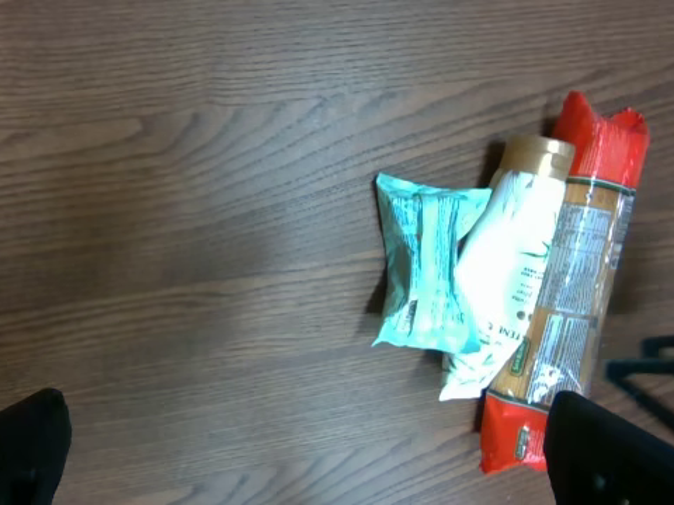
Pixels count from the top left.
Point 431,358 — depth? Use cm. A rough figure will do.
Roughly 39 centimeters.

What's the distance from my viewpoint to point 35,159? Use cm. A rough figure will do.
It's 30 centimeters away.

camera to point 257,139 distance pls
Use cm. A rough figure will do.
The depth is 33 centimeters.

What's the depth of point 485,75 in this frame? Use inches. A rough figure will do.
The depth is 14 inches.

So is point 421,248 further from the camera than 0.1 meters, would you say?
Yep

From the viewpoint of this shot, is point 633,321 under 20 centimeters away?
Nope

